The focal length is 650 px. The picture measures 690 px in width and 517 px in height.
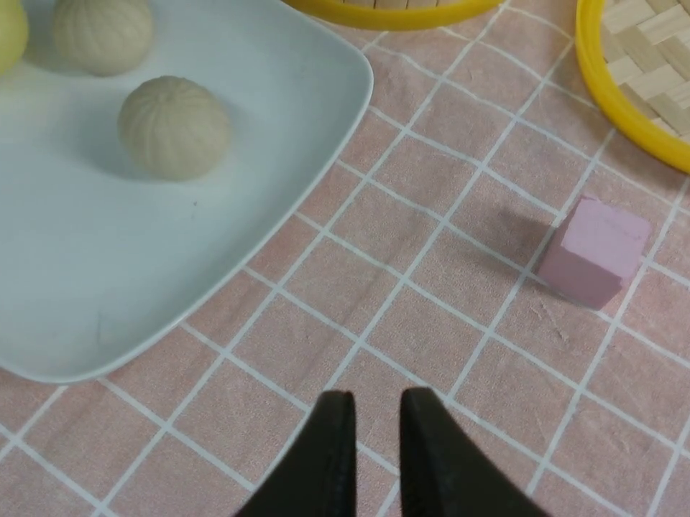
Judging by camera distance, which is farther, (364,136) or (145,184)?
(364,136)

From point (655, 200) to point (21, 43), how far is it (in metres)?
0.343

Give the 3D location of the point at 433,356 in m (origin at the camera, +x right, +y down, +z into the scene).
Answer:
(0.042, 0.046, 0.306)

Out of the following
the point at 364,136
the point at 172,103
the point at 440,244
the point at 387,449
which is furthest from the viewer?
the point at 364,136

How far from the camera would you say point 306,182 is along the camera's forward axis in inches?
12.89

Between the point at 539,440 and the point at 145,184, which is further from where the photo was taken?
the point at 145,184

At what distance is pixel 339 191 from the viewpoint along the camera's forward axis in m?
0.348

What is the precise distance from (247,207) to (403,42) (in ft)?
0.491

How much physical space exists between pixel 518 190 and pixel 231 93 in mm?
167

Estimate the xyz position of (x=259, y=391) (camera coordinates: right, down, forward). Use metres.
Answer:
(-0.038, 0.060, 0.293)

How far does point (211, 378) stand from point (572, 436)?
0.539 feet

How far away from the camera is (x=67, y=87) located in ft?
1.193

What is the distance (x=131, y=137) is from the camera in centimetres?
31.5

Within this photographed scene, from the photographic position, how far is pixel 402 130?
0.370 meters

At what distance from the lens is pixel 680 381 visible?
30.6cm

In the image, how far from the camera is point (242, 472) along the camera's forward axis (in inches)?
10.89

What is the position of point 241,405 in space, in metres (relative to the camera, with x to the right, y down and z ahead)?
(-0.046, 0.066, 0.290)

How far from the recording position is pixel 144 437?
0.923 ft

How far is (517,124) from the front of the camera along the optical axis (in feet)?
1.223

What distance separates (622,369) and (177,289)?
0.214m

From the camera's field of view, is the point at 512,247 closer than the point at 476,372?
No

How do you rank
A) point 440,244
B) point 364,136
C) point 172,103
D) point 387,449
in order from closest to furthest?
1. point 387,449
2. point 172,103
3. point 440,244
4. point 364,136

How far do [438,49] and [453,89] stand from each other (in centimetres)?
3.1
